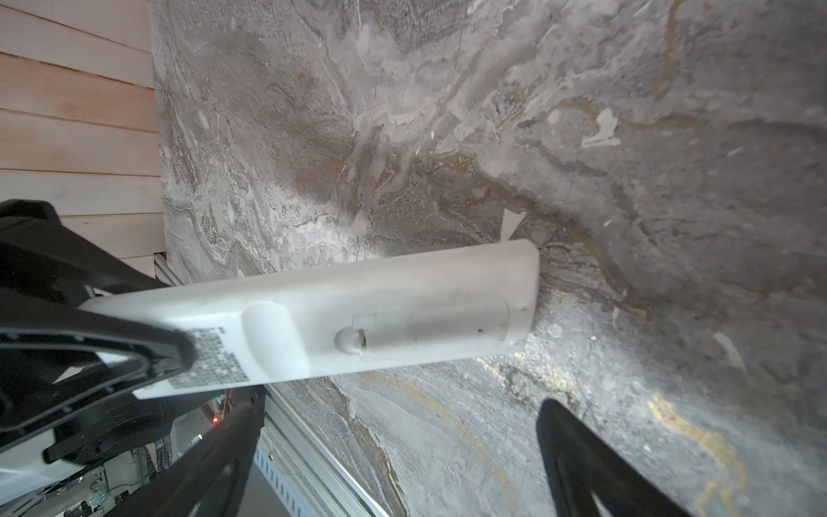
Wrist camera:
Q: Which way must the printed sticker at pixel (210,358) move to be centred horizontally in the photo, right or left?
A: right
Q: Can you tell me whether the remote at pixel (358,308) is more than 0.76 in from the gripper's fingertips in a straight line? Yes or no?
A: yes
